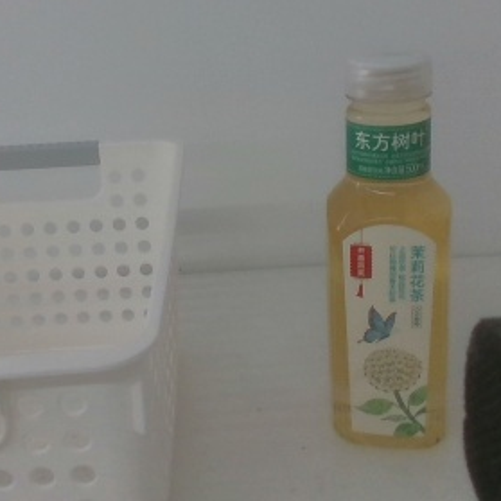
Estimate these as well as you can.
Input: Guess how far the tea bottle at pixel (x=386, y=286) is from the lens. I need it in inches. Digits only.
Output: 15.4
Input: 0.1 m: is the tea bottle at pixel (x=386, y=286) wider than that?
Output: no
